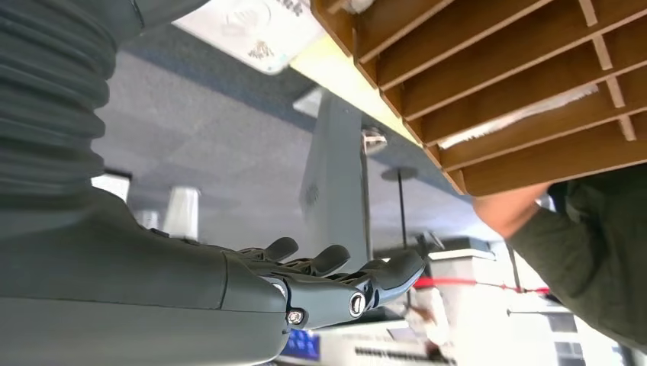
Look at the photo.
What is the distance between the camera and the point at column 461, row 80? Use a full sentence. The point at column 461, row 80 is at a depth of 18.8 centimeters.
Estimate how far from the lens the point at column 587, row 97 is. Use a full sentence. The point at column 587, row 97 is at a depth of 18.0 centimeters.
So how far away from us is the point at column 575, row 59 in this picture? Use a full sentence. The camera sees the point at column 575, row 59 at a depth of 16.9 centimeters.
Say the depth of the point at column 604, row 75. Use a full sentence. The picture puts the point at column 604, row 75 at a depth of 15.8 centimeters.
the depth at the point at column 187, row 205? Use a full sentence. The distance between the lens and the point at column 187, row 205 is 288.5 centimeters.
Estimate depth: the point at column 603, row 104. Use a full sentence. The z-distance from the camera to the point at column 603, row 104 is 17.4 centimeters.
quick q: the point at column 325, row 171 under 300 centimeters from the cam? True or false? True.
